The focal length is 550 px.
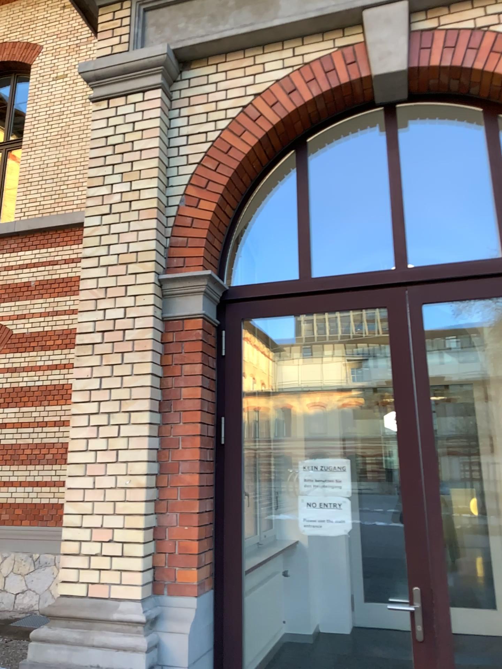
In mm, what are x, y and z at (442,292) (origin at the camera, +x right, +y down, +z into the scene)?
(1106, -200, 3184)

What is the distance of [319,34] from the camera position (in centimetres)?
356

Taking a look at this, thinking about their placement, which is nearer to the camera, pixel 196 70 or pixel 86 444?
pixel 86 444

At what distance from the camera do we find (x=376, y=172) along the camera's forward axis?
163 inches

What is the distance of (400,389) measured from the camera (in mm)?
3102

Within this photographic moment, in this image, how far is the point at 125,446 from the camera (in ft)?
10.2

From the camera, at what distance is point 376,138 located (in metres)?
4.15

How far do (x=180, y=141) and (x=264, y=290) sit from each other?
1145mm

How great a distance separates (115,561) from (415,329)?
2.08 m

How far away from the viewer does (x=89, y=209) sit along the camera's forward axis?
141 inches

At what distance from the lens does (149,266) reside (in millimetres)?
3332

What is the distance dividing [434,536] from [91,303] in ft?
7.74

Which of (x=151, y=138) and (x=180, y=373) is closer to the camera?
(x=180, y=373)

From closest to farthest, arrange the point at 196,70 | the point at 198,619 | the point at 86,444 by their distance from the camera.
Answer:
the point at 198,619 → the point at 86,444 → the point at 196,70

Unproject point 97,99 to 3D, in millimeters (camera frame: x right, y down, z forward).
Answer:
(-1050, -1563, 3787)

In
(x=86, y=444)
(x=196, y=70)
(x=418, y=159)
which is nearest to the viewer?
(x=86, y=444)

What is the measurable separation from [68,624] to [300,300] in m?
2.19

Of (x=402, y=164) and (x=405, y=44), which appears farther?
(x=402, y=164)

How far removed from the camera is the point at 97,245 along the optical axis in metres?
3.49

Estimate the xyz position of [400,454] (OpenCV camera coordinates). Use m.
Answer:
(0.83, 0.71, 3.07)

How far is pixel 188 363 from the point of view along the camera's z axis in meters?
3.26

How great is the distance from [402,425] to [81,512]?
1851 millimetres

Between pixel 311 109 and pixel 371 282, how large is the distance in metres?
1.20
